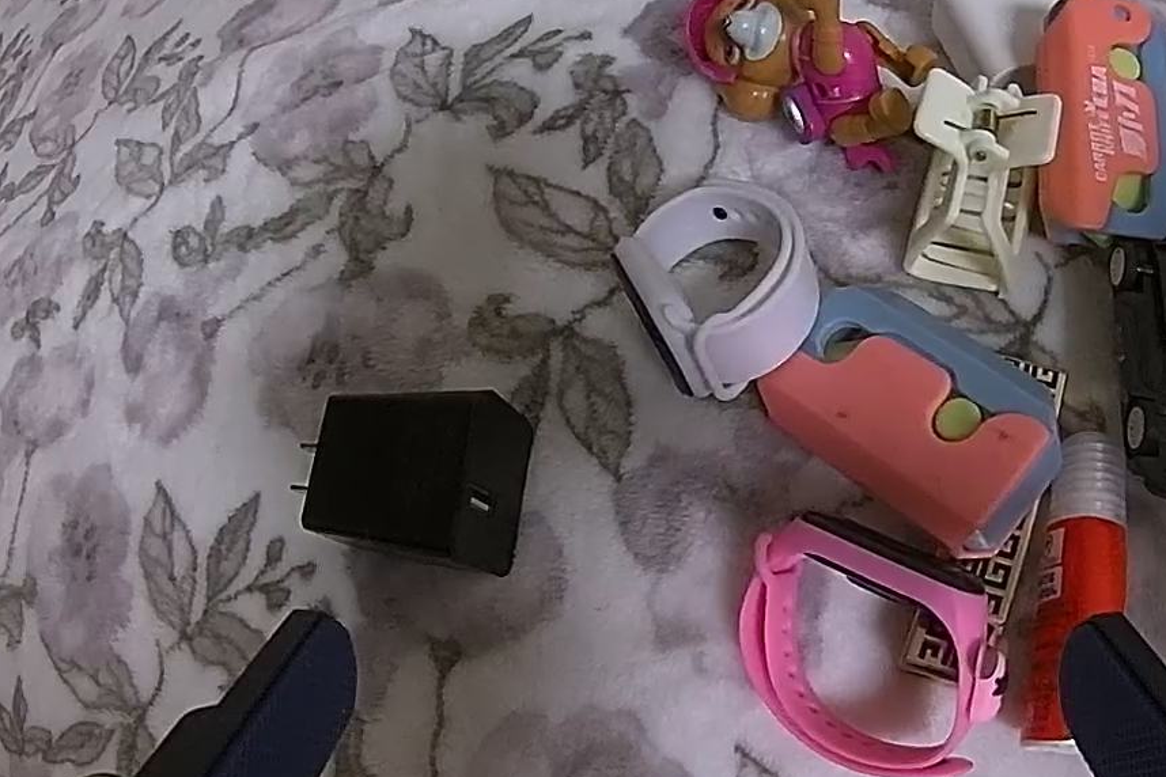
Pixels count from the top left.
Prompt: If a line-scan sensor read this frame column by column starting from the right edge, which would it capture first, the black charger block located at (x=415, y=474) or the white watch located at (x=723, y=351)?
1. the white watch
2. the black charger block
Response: 1.

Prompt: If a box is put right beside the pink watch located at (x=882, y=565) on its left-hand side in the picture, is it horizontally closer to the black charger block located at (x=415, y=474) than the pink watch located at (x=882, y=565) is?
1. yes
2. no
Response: 1.

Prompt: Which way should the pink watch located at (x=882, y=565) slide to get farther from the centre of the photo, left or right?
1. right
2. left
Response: 1.

